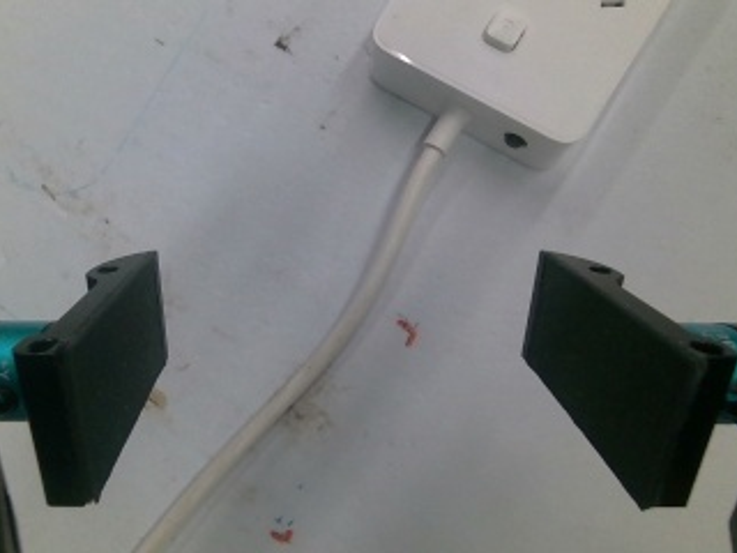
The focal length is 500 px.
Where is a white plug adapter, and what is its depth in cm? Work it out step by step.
Pixel: (523, 61)
Opposite edges: (378, 84), (618, 84)
Span in the image = 618 - 378 = 240 px
Physical span ≈ 8.6 cm
Distance = focal length * physical span / span in the image = 500 * 8.6 / 240 = 17.9 cm
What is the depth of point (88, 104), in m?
0.23
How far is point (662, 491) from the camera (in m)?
0.07
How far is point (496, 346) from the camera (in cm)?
19.6
